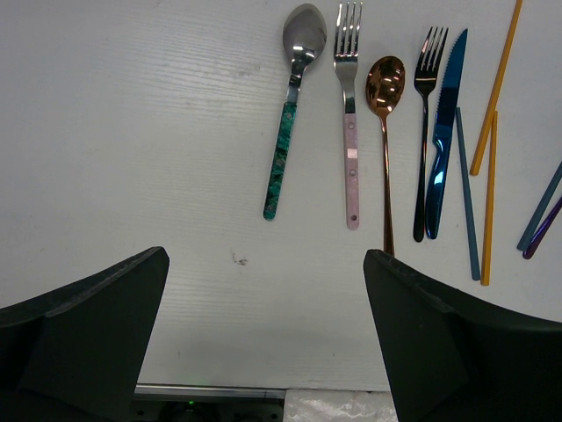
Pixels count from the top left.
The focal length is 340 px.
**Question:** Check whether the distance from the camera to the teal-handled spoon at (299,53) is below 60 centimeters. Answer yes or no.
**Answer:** yes

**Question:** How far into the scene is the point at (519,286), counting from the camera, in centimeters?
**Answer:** Its depth is about 38 centimeters.

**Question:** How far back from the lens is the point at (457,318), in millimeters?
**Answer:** I'd estimate 74 millimeters.

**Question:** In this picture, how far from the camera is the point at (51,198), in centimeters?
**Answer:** 33 centimeters.

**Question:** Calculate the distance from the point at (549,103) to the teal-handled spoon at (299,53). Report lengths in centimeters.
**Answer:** ~27 centimeters

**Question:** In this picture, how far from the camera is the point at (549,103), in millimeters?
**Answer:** It's 360 millimeters away.

